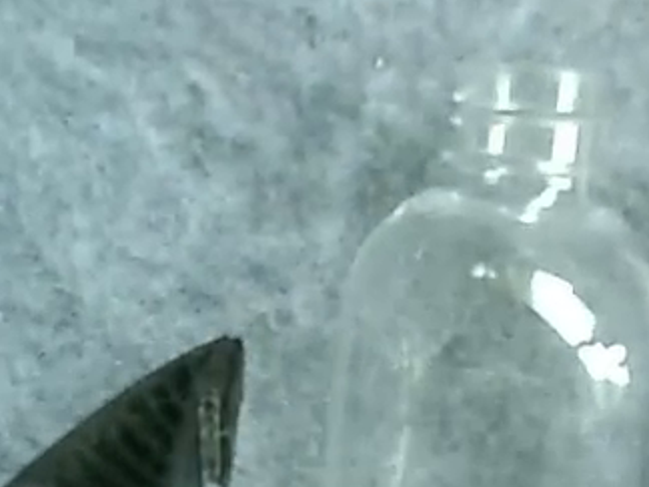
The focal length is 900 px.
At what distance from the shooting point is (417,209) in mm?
131

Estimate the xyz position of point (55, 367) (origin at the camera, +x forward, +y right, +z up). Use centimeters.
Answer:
(13.1, -3.9, -1.8)

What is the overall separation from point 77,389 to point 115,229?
0.024 m

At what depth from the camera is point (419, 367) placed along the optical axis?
5.19 inches

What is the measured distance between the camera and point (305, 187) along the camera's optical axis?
0.129 m

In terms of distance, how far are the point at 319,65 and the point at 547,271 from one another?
1.74 inches

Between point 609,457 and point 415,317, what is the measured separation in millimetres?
38

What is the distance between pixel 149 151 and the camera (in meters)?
0.126

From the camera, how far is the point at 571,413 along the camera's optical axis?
13.5cm

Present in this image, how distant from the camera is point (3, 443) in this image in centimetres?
13.2

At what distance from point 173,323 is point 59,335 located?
1.6cm

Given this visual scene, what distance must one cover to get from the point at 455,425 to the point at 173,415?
0.153 ft

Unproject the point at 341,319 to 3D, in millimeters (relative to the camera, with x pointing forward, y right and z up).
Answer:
(133, 3, -11)

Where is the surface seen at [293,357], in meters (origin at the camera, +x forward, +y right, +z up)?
(0.133, -0.005, -0.017)

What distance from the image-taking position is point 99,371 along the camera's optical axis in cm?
13.1

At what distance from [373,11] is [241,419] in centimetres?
6.2

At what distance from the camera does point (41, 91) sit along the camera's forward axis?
4.88 inches

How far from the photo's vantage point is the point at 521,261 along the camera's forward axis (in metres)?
0.130
